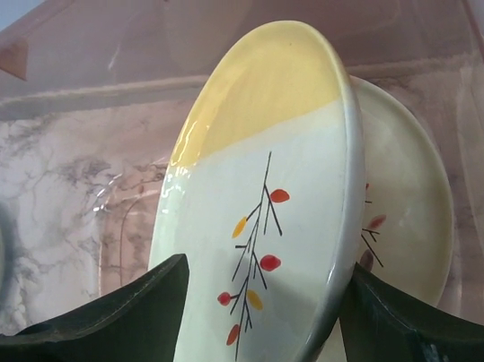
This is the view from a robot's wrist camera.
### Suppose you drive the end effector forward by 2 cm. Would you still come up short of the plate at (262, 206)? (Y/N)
Y

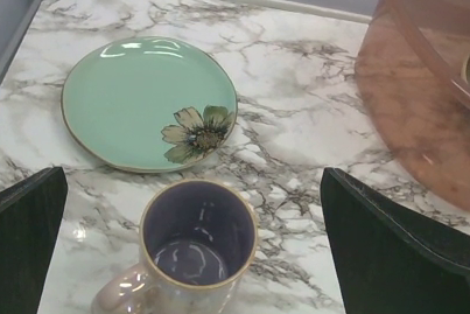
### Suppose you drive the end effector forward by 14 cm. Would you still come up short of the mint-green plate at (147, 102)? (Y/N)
Y

